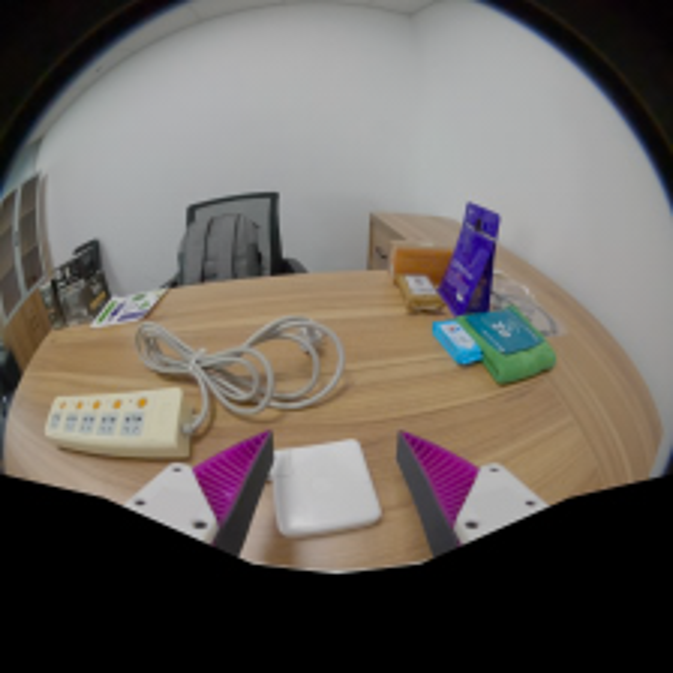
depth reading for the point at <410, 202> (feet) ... 5
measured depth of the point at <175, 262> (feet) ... 5
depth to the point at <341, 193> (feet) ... 5
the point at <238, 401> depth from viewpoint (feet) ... 1
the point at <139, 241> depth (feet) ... 4
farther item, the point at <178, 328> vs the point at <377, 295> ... point at <377, 295>
